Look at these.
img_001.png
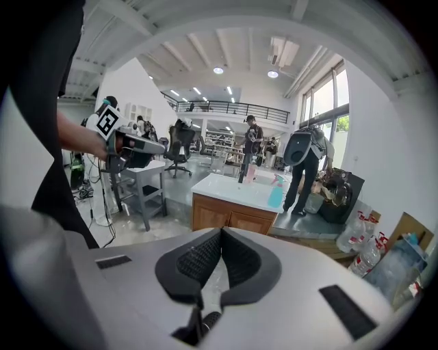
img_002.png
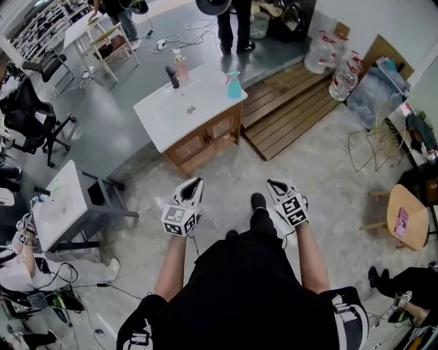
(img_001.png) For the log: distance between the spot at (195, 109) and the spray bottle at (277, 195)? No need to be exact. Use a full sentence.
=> The spot at (195, 109) and the spray bottle at (277, 195) sit about 8.8 m from each other.
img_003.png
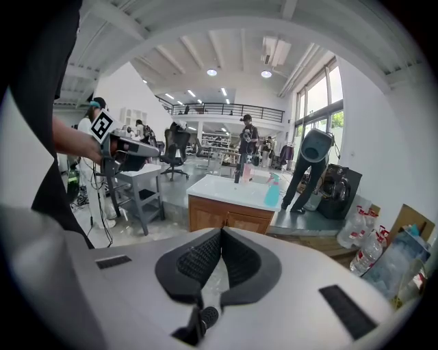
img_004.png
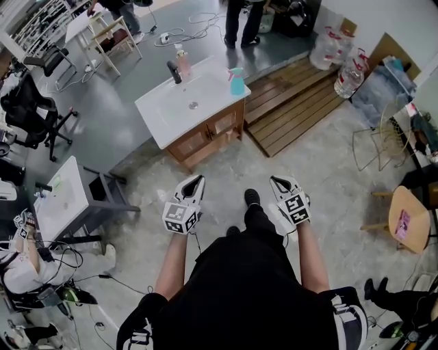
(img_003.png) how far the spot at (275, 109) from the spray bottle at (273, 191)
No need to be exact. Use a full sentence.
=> The real-world distance between the spot at (275, 109) and the spray bottle at (273, 191) is approximately 7.5 m.
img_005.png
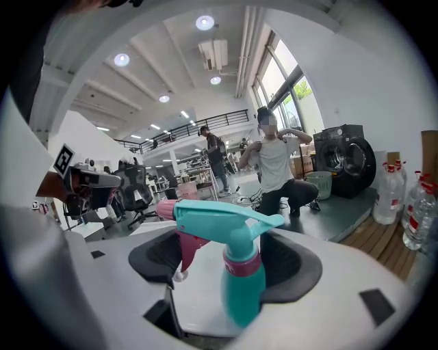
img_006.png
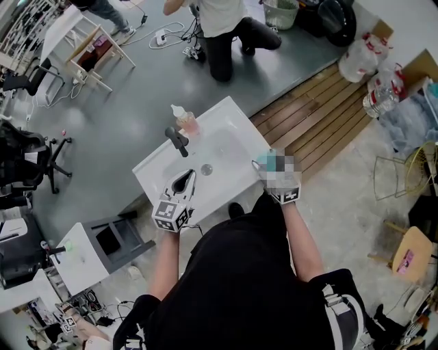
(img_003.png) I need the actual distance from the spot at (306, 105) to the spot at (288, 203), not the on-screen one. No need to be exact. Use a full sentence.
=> The distance separating the spot at (306, 105) and the spot at (288, 203) is roughly 5.1 m.
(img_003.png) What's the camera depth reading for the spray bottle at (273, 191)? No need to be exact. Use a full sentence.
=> The spray bottle at (273, 191) appears at a camera distance of 0.6 m.
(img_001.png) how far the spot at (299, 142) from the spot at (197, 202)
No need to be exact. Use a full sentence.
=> The spot at (197, 202) lies at a distance from the spot at (299, 142) of about 1.3 m.
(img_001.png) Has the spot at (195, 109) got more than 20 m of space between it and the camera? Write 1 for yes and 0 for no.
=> 0
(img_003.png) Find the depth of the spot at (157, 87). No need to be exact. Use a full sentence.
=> The distance between the lens and the spot at (157, 87) is 6.0 m.
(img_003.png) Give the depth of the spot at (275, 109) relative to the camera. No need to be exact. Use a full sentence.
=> The distance between the camera and the spot at (275, 109) comes out to 5.7 m.
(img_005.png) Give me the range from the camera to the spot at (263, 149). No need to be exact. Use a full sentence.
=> The range from the camera to the spot at (263, 149) is 1.0 m.
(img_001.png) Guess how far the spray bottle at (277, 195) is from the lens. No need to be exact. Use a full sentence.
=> From the look of it, the spray bottle at (277, 195) is 0.6 m from the camera.
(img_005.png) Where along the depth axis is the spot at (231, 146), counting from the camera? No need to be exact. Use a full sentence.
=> From where the picture was taken, the spot at (231, 146) is about 7.3 m away.
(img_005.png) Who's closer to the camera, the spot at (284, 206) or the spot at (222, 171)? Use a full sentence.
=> Checking the spot at (284, 206) against the spot at (222, 171), the one with less depth is the spot at (284, 206).
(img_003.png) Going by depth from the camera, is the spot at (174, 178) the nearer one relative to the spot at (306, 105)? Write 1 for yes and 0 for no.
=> 1
